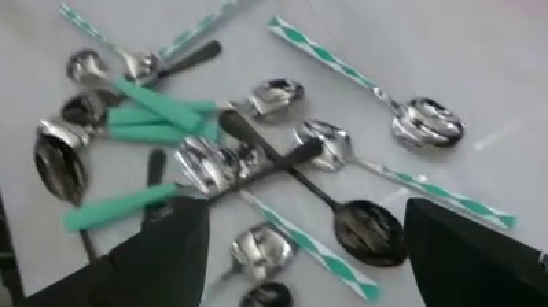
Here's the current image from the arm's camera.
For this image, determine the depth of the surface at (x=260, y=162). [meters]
Around 0.374 m.
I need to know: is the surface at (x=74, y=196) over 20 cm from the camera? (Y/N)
Y.
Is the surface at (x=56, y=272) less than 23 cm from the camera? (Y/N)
N.
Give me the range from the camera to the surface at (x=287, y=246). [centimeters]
Around 35.6 cm.
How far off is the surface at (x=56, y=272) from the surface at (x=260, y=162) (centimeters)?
Around 21.7 cm.
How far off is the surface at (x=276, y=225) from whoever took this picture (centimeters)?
Around 36.4 cm.
